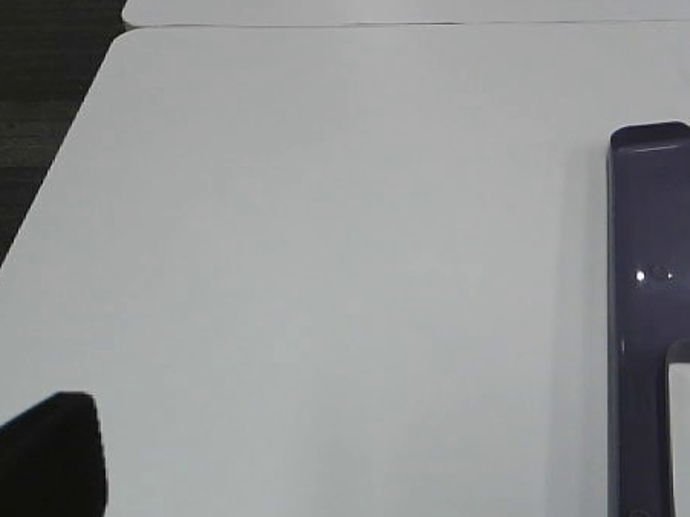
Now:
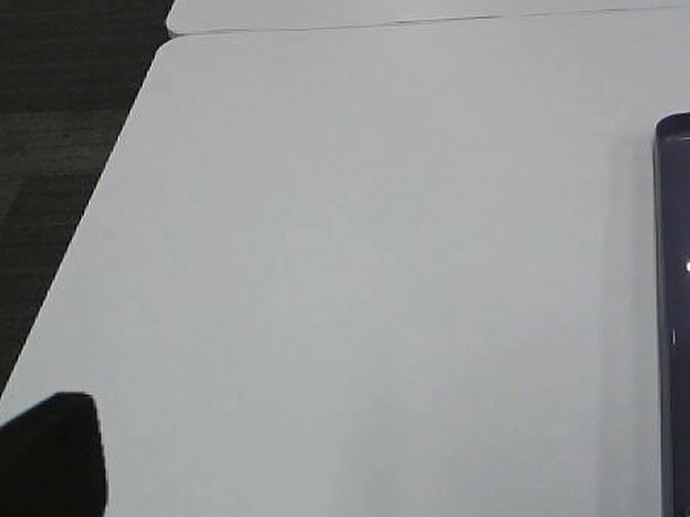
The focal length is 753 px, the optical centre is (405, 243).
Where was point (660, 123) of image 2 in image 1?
[613, 134]
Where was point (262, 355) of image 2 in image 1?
[213, 357]
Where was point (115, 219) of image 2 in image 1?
[63, 214]
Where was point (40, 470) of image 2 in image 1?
on the gripper
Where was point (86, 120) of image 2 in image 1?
[33, 111]
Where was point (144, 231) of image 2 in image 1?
[93, 228]
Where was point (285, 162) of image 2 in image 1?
[241, 162]
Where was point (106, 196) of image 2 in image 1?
[54, 191]
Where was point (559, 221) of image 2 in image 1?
[514, 228]
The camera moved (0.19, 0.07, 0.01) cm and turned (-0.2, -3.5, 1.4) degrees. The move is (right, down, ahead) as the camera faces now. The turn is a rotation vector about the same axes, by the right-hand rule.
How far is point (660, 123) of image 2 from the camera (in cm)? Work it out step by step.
Match in image 1: (613, 134)
Lens distortion: small
Without the rotation = (613, 134) rotated by (0.2, 3.5, -1.4) degrees = (661, 124)
Parallax in x = 661 - 660 = 1 px, too small to triangulate
Depth by eye ≈ 54.0 cm
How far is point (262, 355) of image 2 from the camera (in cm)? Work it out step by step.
Match in image 1: (213, 357)
Lens distortion: small
Without the rotation = (213, 357) rotated by (0.2, 3.5, -1.4) degrees = (264, 357)
Parallax in x = 264 - 262 = 2 px, too small to triangulate
Depth by eye ≈ 45.3 cm
